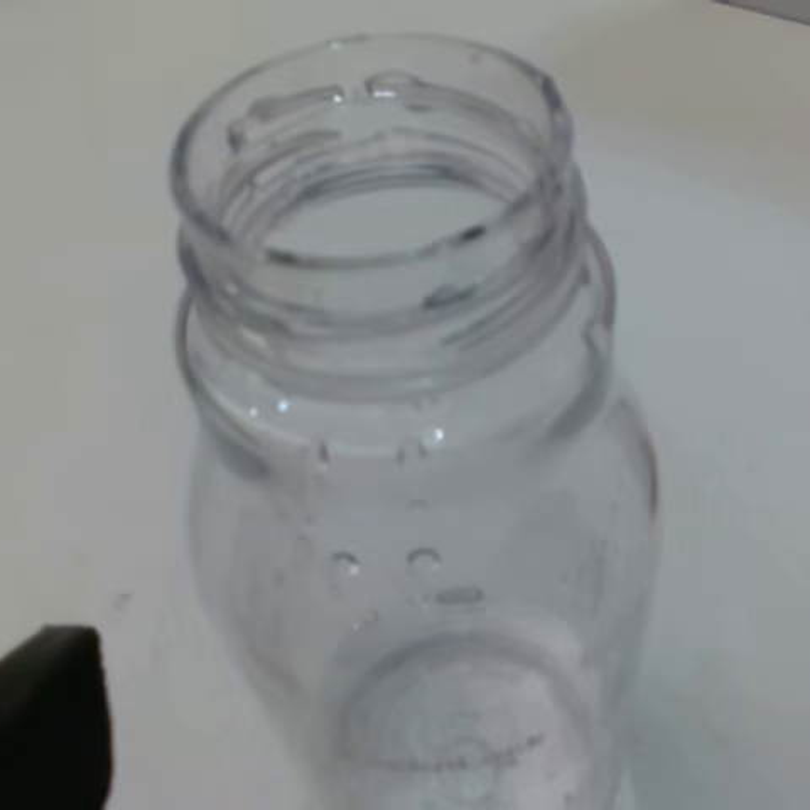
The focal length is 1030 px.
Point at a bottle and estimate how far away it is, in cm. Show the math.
Position in the image: (414, 456)
Edges: (199, 445), (636, 410)
Size in the image = sqrt((636 - 199)^2 + (445 - 410)^2) = 438 px
Physical size: about 12.5 cm
Distance = focal length * physical size / size in the image = 1030 * 12.5 / 438 = 29.4 cm
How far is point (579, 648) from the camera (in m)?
0.243
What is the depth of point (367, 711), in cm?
23.6
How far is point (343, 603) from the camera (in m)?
0.255
